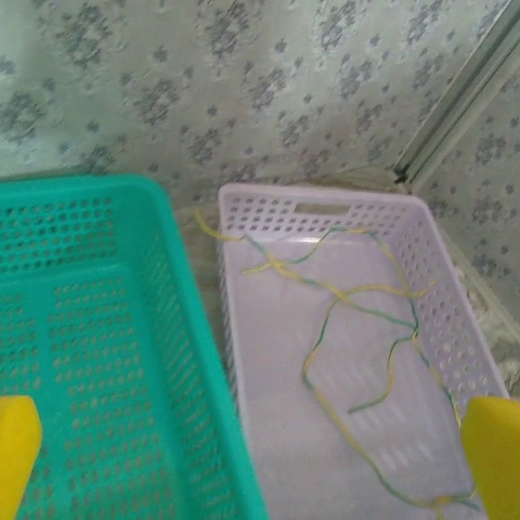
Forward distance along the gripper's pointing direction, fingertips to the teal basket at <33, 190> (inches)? 11.4
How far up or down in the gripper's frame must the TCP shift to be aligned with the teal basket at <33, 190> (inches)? 1.3 down
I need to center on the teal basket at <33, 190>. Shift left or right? left
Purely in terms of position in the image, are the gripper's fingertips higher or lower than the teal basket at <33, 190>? lower
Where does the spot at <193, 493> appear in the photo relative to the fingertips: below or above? below
